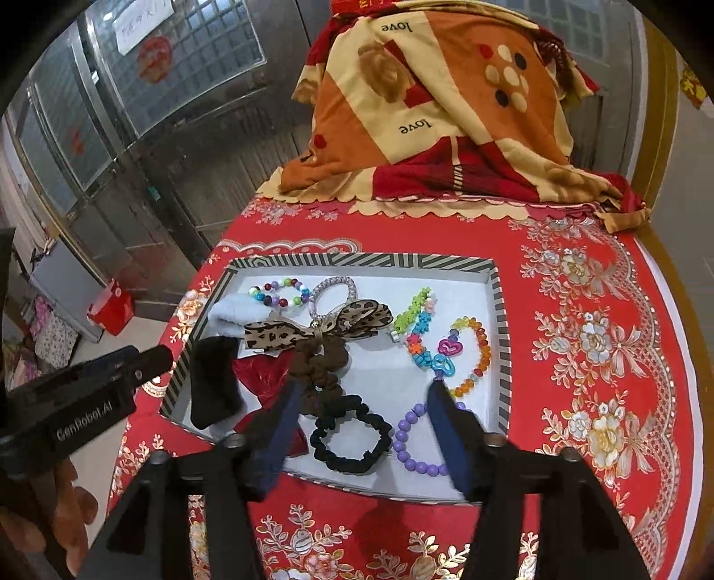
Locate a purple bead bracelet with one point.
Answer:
(401, 441)

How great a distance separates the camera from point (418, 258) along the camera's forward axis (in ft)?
0.92

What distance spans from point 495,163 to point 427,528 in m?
0.50

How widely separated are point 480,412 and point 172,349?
37.8 cm

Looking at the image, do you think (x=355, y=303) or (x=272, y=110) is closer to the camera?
(x=355, y=303)

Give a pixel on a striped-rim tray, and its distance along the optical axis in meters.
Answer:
[357, 258], 0.300 meters

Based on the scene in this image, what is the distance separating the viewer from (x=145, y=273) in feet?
4.54

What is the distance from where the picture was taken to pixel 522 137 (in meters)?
0.35

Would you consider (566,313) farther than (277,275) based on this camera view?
No

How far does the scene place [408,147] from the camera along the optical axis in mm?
412

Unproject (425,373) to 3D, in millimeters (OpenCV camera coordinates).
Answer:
(59, 51, 240)

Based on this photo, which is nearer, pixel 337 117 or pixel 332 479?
pixel 332 479

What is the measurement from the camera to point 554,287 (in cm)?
26.4

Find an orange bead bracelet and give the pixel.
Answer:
[482,352]

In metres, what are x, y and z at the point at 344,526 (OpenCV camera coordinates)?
(-0.013, 0.171, 0.177)

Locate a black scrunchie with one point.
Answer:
[319,439]

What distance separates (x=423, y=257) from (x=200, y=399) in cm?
26.8

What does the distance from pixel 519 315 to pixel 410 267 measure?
0.426ft

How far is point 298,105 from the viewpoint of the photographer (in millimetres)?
541

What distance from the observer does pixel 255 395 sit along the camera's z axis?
0.23 meters

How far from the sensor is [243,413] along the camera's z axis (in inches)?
9.77
